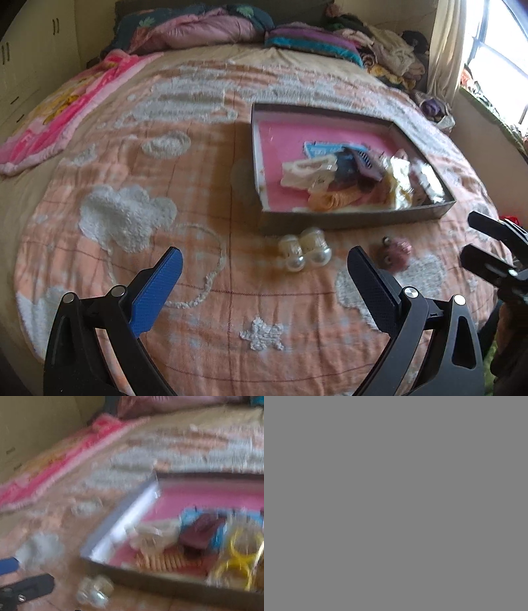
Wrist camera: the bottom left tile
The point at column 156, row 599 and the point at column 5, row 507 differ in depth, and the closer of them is the point at column 156, row 599.
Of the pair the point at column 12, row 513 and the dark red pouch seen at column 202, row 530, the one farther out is the point at column 12, row 513.
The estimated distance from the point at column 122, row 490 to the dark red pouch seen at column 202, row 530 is 0.267 meters.
